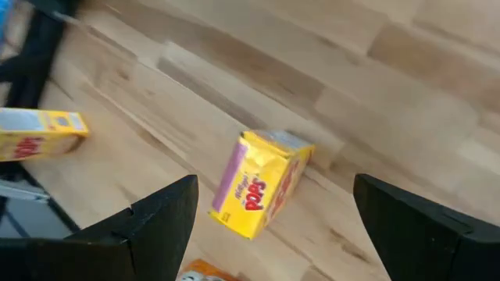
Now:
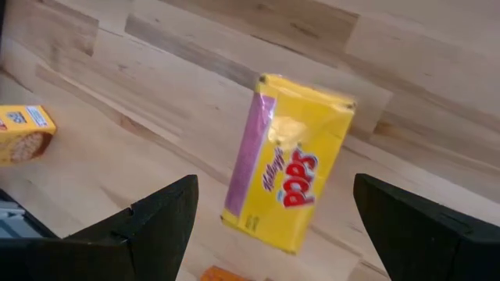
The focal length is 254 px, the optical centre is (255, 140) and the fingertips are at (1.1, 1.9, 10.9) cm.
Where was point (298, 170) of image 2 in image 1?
[254, 189]
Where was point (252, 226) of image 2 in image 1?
[226, 219]
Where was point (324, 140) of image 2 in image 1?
[272, 175]
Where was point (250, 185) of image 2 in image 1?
[227, 194]
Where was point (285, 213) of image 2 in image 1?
[245, 213]
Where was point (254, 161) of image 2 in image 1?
[231, 180]
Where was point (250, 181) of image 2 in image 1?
[228, 191]
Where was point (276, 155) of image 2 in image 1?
[243, 179]
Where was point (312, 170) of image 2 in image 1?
[262, 190]
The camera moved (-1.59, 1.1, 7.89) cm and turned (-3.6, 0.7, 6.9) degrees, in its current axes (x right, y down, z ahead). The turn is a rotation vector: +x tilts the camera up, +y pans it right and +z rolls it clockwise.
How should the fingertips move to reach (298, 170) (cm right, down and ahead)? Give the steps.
Match in image 1: (254, 189)
Lens distortion: small
With the camera's turn undone = (254, 189) rotated by (3.6, -0.7, -6.9) degrees = (256, 173)
Disparity in x = 256 - 298 = -42 px
Pixels from centre = 256 - 255 = 1 px
Depth = (focal length × move right - pixels from centre × move ahead) / disparity = (254 × (-1.59) - 1 × 7.89) / (-42) = (-403.86 - 7.89) / (-42) = -411.75 / (-42) = 9.8 cm
Right of the camera = (x - centre x) × depth / focal length = (298 - 255) × 9.8 / 254 = 1.7 cm
Down from the camera = (y - centre y) × depth / focal length = (170 - 140) × 9.8 / 254 = 1.2 cm
From the fingertips = (right, down, depth) - fingertips = (1.7, 1.2, 9.8) - (1.1, 1.9, 10.9) = (0.6, -0.7, -1.1) cm
If I closed now, would that point be between the fingertips? maybe
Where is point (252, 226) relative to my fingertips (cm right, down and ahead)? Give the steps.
Match in image 1: (226, 219)
Lens distortion: small
With the camera's turn undone = (226, 219) rotated by (3.6, -0.7, -6.9) degrees = (232, 205)
Disparity in y = 205 - 226 = -21 px
Pixels from centre = 205 - 140 = 65 px
Depth = (focal length × move down - pixels from centre × move ahead) / disparity = (254 × 1.1 - 65 × 7.89) / (-21) = (279.4 - 512.85) / (-21) = -233.45 / (-21) = 11.1 cm
Right of the camera = (x - centre x) × depth / focal length = (252 - 255) × 11.1 / 254 = -0.1 cm
Down from the camera = (y - centre y) × depth / focal length = (226 - 140) × 11.1 / 254 = 3.8 cm
From the fingertips = (right, down, depth) - fingertips = (-0.1, 3.8, 11.1) - (1.1, 1.9, 10.9) = (-1.2, 1.9, 0.2) cm
If I closed now, would that point be between the fingertips? no
